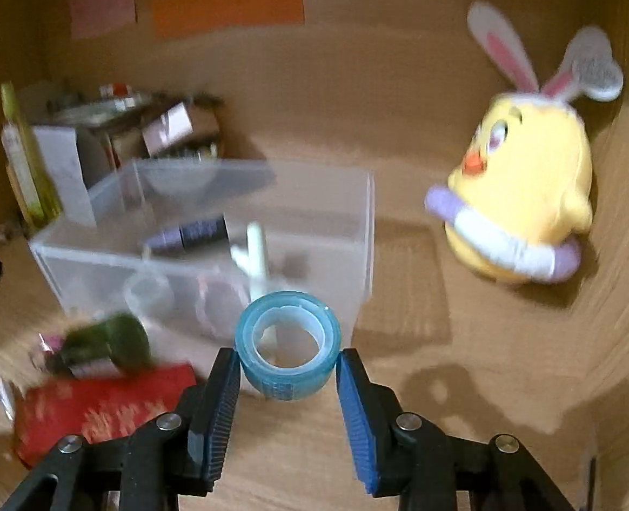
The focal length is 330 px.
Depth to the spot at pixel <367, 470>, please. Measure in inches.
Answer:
2.6
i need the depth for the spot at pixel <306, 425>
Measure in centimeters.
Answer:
18.3
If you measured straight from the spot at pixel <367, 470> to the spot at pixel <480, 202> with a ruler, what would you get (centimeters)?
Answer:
23.5
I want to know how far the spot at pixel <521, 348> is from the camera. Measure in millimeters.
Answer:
229
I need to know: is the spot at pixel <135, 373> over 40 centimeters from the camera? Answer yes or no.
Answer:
No.
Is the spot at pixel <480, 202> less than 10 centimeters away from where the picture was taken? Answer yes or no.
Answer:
No.
